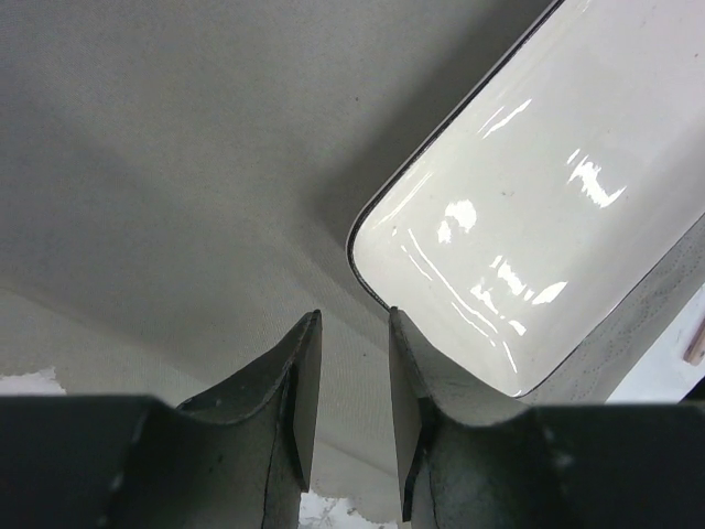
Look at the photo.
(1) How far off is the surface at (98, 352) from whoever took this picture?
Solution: about 7.0 inches
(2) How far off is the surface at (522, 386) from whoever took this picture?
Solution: about 11.0 inches
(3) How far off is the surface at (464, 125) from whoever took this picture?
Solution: about 7.6 inches
